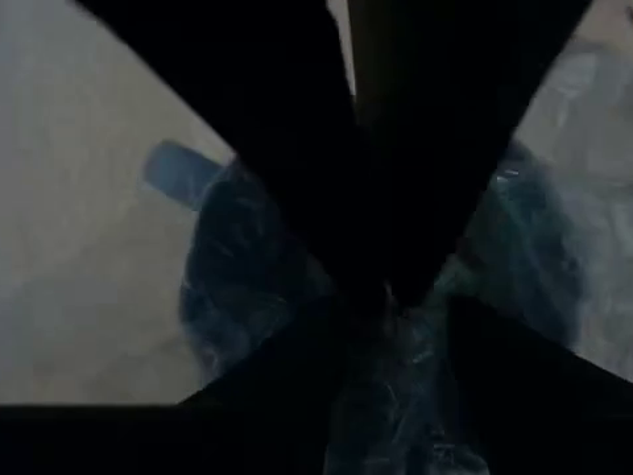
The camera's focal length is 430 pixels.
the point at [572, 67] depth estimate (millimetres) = 201
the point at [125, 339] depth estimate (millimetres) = 204
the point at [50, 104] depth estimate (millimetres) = 232
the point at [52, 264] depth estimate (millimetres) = 215
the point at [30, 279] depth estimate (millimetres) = 215
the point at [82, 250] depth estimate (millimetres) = 215
